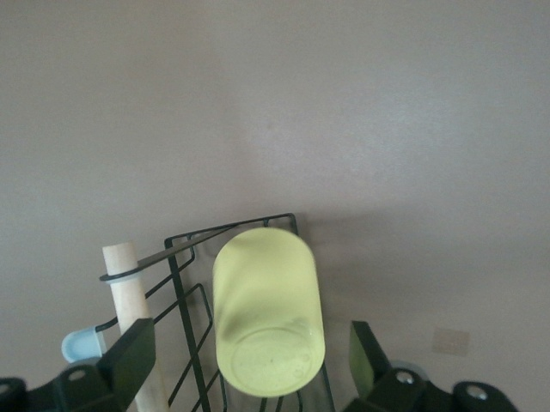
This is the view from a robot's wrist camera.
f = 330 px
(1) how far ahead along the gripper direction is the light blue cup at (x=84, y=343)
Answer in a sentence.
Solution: To be level with the light blue cup at (x=84, y=343), the gripper must still advance 0.019 m.
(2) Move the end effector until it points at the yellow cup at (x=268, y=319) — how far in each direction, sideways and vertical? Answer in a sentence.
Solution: Pointing the fingers straight at the yellow cup at (x=268, y=319) calls for a shift of 0.006 m right and 0.003 m up.
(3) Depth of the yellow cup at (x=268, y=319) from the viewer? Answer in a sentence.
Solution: The scene depth at the yellow cup at (x=268, y=319) is 0.167 m.
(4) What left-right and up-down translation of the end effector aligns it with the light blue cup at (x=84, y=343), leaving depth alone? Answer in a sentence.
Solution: To face the light blue cup at (x=84, y=343) head-on, the hand should translate 0.096 m left and 0.019 m down.
